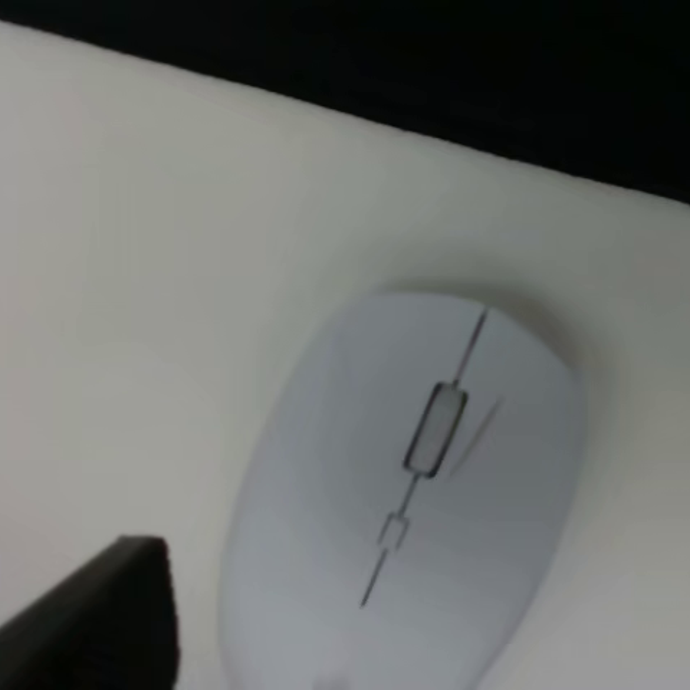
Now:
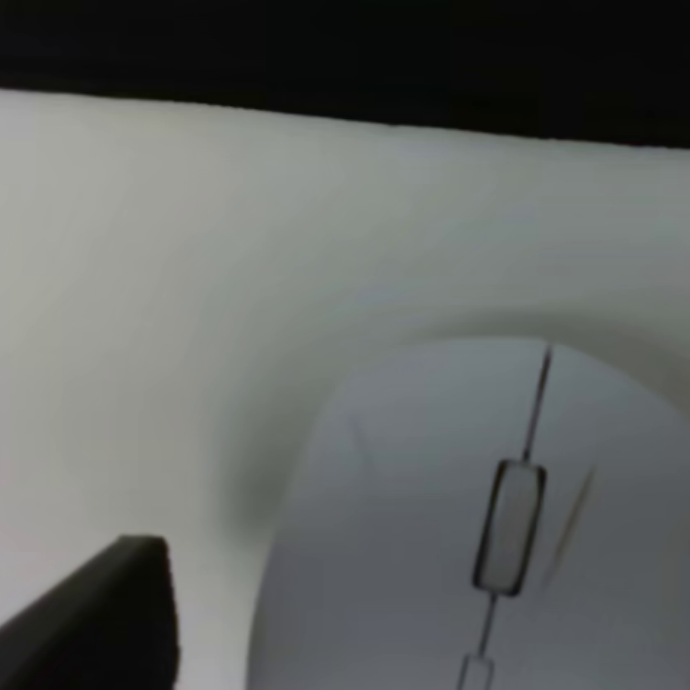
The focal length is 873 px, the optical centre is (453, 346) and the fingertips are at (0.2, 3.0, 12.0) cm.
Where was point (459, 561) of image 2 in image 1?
[394, 450]
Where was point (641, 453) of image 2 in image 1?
[535, 398]
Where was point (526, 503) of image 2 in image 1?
[450, 415]
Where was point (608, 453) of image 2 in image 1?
[511, 394]
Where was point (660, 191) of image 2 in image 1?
[585, 211]
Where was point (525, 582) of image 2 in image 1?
[440, 469]
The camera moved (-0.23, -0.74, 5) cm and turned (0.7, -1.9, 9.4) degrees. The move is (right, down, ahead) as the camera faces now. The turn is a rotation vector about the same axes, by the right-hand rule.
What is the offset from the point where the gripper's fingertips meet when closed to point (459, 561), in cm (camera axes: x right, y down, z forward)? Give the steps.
Same point in image 1: (394, 450)
Lens distortion: small
Without the rotation = (394, 450) rotated by (-0.7, 1.9, -9.4) degrees = (441, 467)
Parallax in y = 467 - 561 = -94 px
Pixels from centre = 467 - 346 = 121 px
Depth = (focal length · move down - pixels from centre · move ahead) / parallax = (873 · (-0.74) - 121 · 5) / (-94) = (-646.02 - 605) / (-94) = -1251.02 / (-94) = 13.3 cm
Right of the camera = (x - centre x) · depth / focal length = (459 - 453) · 13.3 / 873 = 0.1 cm
Down from the camera = (y - centre y) · depth / focal length = (561 - 346) · 13.3 / 873 = 3.3 cm
Offset = (right, down, depth) - fingertips = (0.1, 3.3, 13.3) - (0.2, 3.0, 12.0) = (-0.1, 0.3, 1.3) cm
Between the fingers? maybe
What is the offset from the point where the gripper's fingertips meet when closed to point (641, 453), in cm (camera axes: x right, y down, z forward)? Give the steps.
Same point in image 1: (535, 398)
Lens distortion: small
Without the rotation = (535, 398) rotated by (-0.7, 1.9, -9.4) degrees = (573, 392)
Parallax in x = 573 - 641 = -68 px
Pixels from centre = 573 - 453 = 120 px
Depth = (focal length · move right - pixels from centre · move ahead) / parallax = (873 · (-0.23) - 120 · 5) / (-68) = (-200.79 - 600) / (-68) = -800.79 / (-68) = 11.8 cm
Right of the camera = (x - centre x) · depth / focal length = (641 - 453) · 11.8 / 873 = 2.5 cm
Down from the camera = (y - centre y) · depth / focal length = (453 - 346) · 11.8 / 873 = 1.4 cm
Offset = (right, down, depth) - fingertips = (2.5, 1.4, 11.8) - (0.2, 3.0, 12.0) = (2.3, -1.6, -0.2) cm
Between the fingers? maybe
